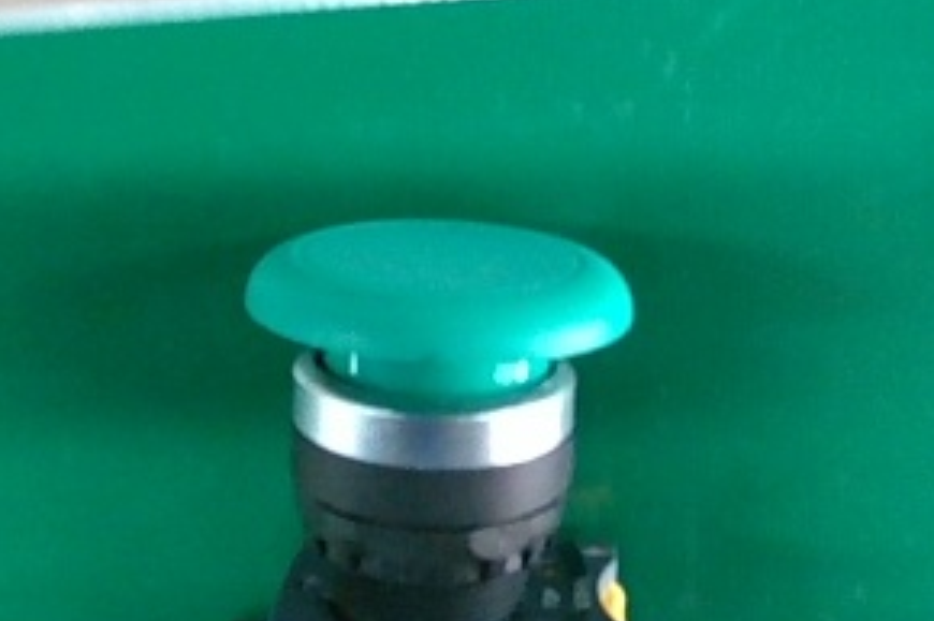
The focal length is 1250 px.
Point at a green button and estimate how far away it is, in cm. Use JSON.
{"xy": [426, 310], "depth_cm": 12.7}
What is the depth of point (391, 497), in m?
0.128
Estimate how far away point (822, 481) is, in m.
0.149
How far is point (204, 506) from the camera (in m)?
0.151
